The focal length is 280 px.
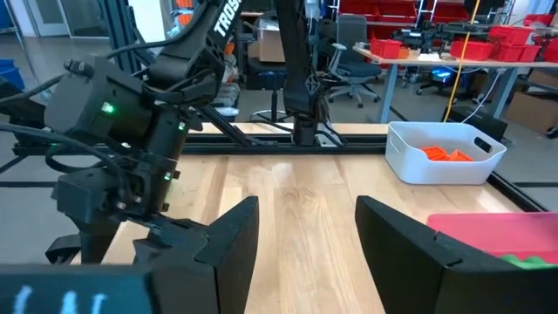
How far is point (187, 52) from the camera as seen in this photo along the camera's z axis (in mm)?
291

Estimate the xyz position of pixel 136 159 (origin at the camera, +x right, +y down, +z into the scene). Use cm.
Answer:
(-13.8, 0.0, 27.1)

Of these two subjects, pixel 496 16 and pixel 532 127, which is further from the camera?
pixel 496 16

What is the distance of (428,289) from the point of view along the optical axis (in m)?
0.063

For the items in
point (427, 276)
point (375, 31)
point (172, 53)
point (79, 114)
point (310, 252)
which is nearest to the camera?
point (427, 276)

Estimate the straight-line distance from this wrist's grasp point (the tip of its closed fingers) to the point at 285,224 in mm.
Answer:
340

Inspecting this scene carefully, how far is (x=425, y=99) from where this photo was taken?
11.168 ft

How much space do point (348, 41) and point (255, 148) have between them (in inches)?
113.06

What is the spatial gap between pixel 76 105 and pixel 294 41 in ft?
1.229

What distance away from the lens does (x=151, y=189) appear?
269mm

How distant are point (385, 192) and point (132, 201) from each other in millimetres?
416

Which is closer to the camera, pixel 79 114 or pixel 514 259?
pixel 79 114

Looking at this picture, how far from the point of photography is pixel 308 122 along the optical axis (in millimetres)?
617

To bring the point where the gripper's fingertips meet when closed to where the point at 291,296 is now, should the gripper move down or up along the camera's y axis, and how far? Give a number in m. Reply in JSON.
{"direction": "down", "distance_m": 0.143}

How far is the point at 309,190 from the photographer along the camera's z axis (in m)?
0.516

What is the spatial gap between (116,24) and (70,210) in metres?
0.391

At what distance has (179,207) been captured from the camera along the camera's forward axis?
46.8 cm

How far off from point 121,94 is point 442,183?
0.540 metres

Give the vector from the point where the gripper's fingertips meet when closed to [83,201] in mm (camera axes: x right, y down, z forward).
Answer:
(-174, 17, 124)

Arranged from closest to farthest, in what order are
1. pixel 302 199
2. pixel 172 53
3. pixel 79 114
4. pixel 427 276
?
pixel 427 276, pixel 79 114, pixel 172 53, pixel 302 199

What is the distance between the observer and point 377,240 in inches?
3.42

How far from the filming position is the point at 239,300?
0.077m

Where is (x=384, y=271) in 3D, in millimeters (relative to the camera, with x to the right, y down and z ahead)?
(31, 33, 83)

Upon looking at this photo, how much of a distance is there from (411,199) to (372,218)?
461 millimetres

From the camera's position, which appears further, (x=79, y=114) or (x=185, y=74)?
(x=185, y=74)

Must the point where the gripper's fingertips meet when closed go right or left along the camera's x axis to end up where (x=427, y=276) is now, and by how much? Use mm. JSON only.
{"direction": "right", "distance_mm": 22}

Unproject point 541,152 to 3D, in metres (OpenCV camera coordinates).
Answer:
(2.187, -0.056, 2.339)
